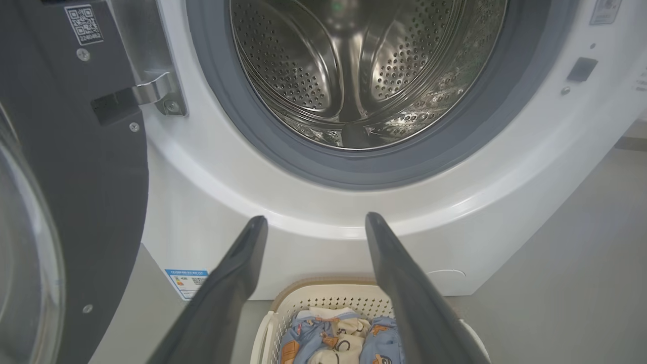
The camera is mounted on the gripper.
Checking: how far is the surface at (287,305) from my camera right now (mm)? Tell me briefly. From the lens, the surface at (287,305) is about 359 mm away.
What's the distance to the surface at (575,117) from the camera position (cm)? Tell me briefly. The distance between the lens and the surface at (575,117) is 25.2 cm.
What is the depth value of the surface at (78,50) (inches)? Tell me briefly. From the viewpoint of this photo, the surface at (78,50) is 5.2 in away.
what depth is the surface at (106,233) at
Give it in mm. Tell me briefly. In camera coordinates, the surface at (106,233) has a depth of 173 mm.
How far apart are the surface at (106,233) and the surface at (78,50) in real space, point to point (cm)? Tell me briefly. The real-world distance between the surface at (106,233) and the surface at (78,50) is approximately 12.2 cm.
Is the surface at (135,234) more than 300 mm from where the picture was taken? no
